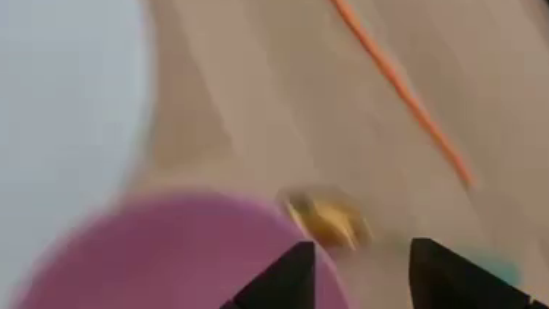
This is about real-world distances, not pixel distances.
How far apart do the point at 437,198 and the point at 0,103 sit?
27.5 cm

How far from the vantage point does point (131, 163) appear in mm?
289

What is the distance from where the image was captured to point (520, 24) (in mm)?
372

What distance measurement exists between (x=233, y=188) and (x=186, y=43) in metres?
0.103

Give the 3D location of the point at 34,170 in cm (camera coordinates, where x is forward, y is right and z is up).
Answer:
(27.8, -13.5, -0.9)

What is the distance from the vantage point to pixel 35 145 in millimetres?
282

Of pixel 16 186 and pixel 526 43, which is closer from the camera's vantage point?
pixel 16 186

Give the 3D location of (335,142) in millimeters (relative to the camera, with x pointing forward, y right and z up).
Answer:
(313, 41, 8)

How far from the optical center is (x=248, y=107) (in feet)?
1.023

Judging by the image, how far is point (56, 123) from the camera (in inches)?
11.34

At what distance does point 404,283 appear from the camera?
288 mm

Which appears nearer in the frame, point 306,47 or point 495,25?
point 306,47

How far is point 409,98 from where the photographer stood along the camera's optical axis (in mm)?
333

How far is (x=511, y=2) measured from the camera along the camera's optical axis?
1.243 feet

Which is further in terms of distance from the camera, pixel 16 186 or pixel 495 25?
pixel 495 25

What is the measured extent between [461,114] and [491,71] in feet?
0.161

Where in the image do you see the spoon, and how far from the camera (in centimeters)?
(325, 217), 29.1 centimeters

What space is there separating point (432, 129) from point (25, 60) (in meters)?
0.265
